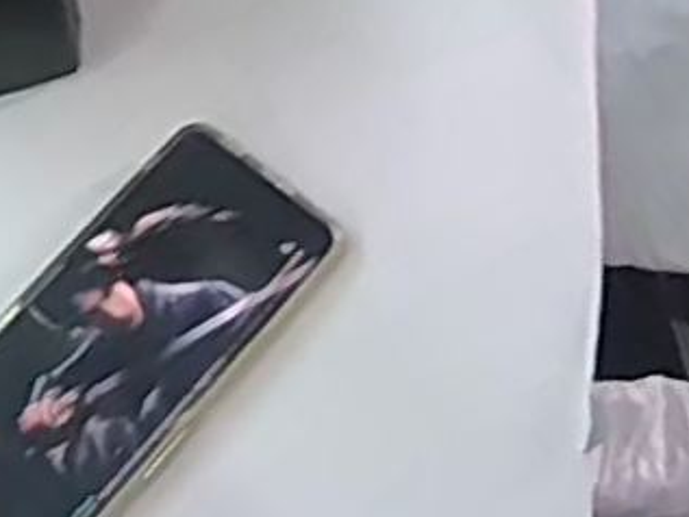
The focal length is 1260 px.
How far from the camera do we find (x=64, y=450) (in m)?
0.423

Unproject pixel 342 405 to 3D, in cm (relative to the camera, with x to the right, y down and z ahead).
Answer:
(-0.1, 5.0, 42.4)

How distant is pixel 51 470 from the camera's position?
16.57 inches

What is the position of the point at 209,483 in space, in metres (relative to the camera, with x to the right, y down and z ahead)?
(-0.045, 0.076, 0.421)

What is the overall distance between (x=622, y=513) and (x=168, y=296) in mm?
256

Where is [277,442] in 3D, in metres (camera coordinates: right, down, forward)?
(-0.023, 0.062, 0.423)

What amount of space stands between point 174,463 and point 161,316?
0.053m

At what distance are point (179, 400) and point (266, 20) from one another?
0.171m

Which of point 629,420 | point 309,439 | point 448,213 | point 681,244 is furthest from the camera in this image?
point 681,244

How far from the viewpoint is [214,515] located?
16.51 inches

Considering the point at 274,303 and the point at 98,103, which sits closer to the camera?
the point at 274,303

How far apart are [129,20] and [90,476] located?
0.191 meters

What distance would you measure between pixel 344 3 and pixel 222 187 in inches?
4.36

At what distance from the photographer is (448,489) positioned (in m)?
0.419

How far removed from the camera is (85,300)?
0.441 metres

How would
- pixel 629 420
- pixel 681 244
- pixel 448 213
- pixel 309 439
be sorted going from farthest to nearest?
pixel 681 244
pixel 629 420
pixel 448 213
pixel 309 439

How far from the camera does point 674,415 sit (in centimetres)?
59.9

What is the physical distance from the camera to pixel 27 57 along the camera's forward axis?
47.2 cm

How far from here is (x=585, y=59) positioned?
0.510 metres

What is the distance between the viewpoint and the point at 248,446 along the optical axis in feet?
1.388

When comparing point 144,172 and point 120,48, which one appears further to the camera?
point 120,48

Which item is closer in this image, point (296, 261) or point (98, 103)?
point (296, 261)

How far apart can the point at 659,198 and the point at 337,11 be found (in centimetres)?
28.8
